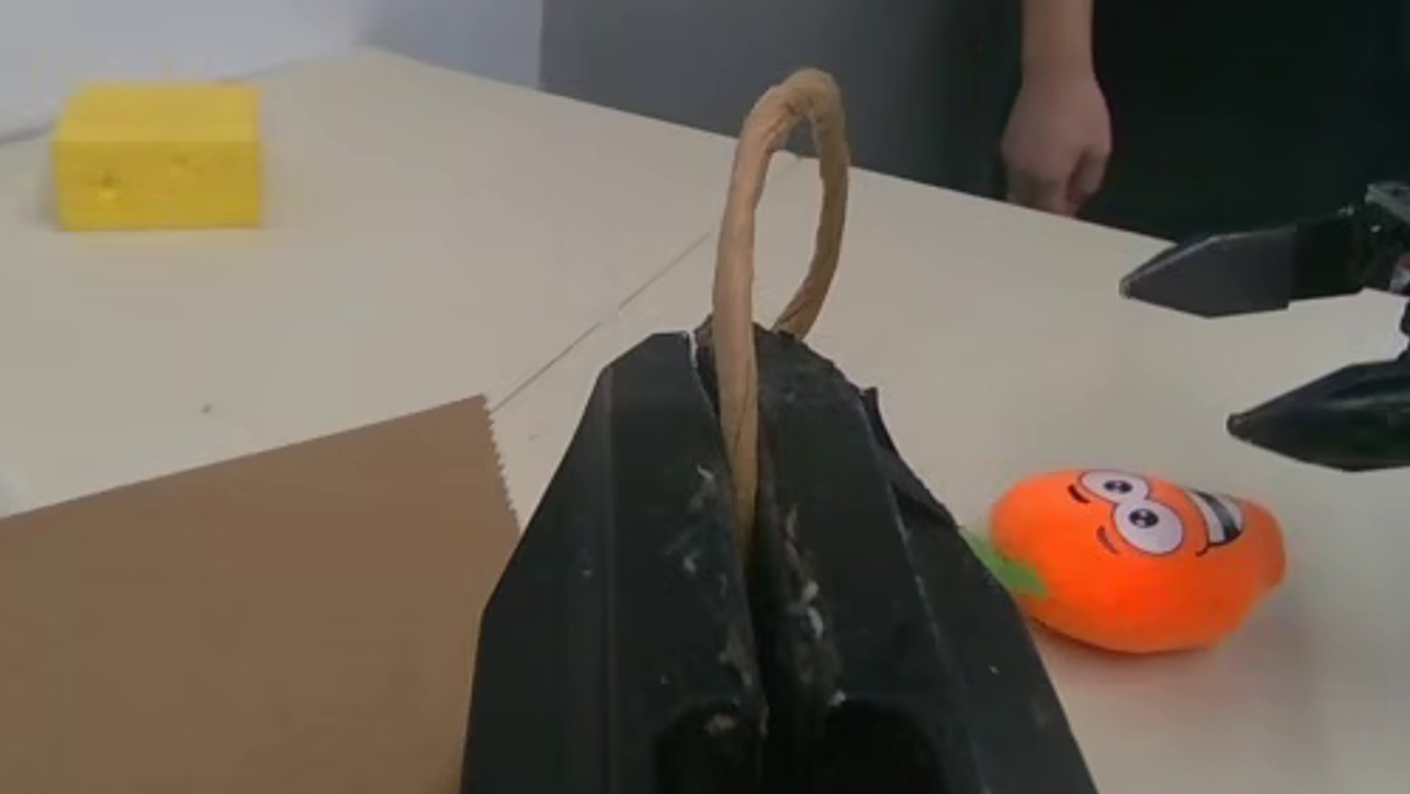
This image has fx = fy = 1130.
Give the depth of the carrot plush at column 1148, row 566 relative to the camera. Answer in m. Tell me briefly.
The carrot plush at column 1148, row 566 sits 0.327m from the camera.

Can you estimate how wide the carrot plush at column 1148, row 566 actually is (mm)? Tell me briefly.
The breadth of the carrot plush at column 1148, row 566 is about 52mm.

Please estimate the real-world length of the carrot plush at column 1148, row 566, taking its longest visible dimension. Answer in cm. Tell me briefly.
The overall length of the carrot plush at column 1148, row 566 works out to 8.0cm.

